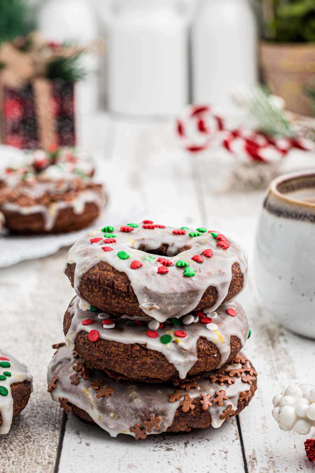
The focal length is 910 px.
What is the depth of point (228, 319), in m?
0.390
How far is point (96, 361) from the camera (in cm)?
37.3
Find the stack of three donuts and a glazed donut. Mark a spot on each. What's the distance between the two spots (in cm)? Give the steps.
Stack of three donuts: at (148, 345), depth ≈ 36.7 cm
Glazed donut: at (150, 397), depth ≈ 37.6 cm
Offset in the image plane ≈ 2.3 cm
Depth offset = 37.6 − 36.7 = 0.9 cm
Straight-line distance = √(offset in the image plane² + depth offset²) = √(2.3² + 0.9²) = 2.5 cm
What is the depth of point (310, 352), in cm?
45.2
